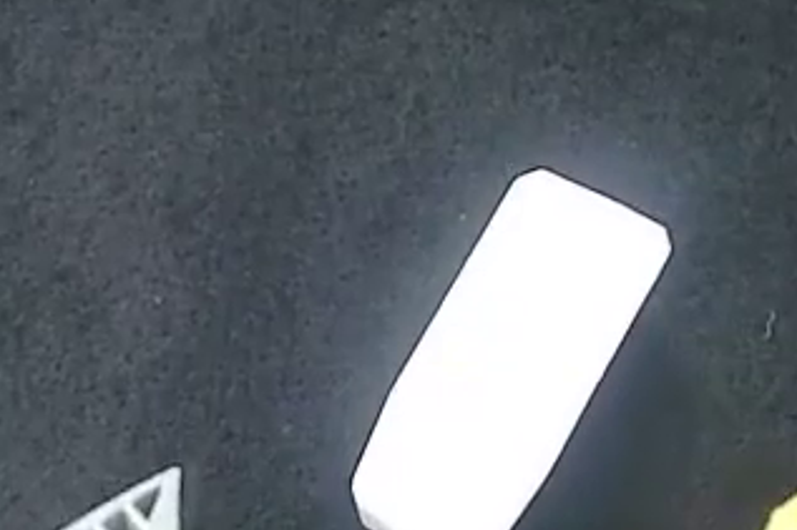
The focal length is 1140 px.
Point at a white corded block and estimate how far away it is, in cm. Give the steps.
Position in the image: (491, 393)
Edges: (413, 351), (566, 438)
Apparent size = sqrt((566 - 413)**2 + (438 - 351)**2) = 176 px
Physical size ~ 2.0 cm
Distance = focal length * physical size / apparent size = 1140 * 2.0 / 176 = 13.0 cm
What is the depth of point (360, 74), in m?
0.177
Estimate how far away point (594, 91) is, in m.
0.171
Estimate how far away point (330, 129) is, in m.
0.176
